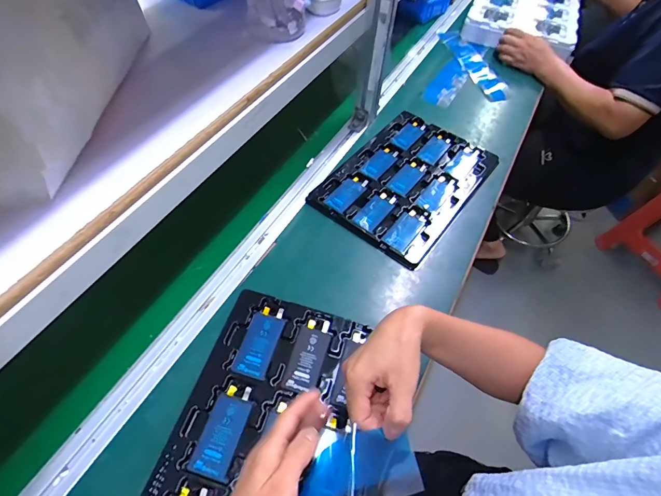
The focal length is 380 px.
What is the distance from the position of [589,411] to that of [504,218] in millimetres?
1357

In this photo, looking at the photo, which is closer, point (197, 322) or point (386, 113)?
point (197, 322)

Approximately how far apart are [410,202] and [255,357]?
1.229ft

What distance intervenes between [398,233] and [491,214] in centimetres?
17.7

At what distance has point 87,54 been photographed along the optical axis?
15.09 inches

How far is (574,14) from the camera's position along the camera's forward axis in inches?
37.29

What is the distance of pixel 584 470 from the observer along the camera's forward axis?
0.928ft

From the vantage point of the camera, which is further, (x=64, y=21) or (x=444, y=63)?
(x=444, y=63)

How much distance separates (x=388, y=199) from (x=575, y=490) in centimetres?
48.7

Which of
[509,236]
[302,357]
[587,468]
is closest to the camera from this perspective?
[587,468]

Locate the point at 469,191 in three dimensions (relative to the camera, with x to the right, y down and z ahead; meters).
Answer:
(0.255, -0.103, 0.687)

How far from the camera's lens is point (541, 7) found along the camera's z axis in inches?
36.51

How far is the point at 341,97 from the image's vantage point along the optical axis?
875mm

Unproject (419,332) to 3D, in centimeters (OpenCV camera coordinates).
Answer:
(8.8, 8.3, 37.0)

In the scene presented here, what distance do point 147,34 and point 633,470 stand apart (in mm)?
679

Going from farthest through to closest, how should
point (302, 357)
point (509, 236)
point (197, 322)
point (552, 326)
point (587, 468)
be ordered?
point (552, 326), point (509, 236), point (197, 322), point (302, 357), point (587, 468)

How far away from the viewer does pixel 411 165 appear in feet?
2.374

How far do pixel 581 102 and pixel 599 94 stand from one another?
0.121 ft

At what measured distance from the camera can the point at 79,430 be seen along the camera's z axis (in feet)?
1.492

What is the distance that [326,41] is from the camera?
552 millimetres

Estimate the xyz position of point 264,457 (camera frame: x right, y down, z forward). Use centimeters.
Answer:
(-5.4, 17.0, 30.6)

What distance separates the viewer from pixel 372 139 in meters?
0.755

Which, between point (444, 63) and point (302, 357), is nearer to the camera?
point (302, 357)
